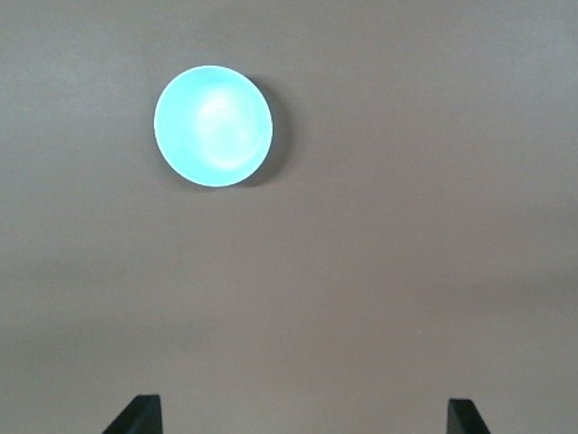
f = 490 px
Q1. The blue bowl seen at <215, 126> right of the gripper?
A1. nope

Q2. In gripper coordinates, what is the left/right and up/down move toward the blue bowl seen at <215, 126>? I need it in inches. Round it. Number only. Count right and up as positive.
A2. (-5, 5)

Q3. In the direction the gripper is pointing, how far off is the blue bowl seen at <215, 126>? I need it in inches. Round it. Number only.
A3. 15

